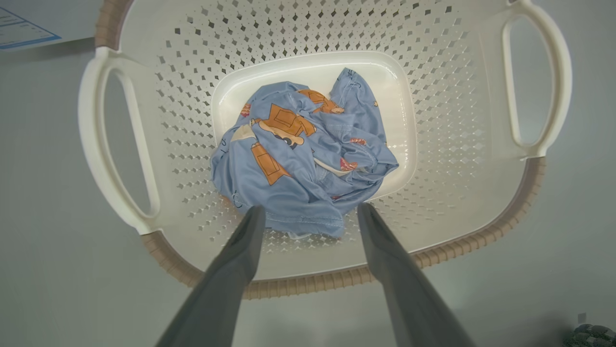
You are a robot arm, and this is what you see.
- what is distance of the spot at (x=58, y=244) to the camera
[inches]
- 9.3 in
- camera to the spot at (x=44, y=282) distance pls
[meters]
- 0.236 m
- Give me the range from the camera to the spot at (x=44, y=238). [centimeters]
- 23.3 cm
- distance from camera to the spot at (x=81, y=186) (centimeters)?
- 23.1 cm
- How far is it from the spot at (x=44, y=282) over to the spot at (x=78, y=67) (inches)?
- 8.9 in
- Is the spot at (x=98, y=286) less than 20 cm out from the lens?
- No
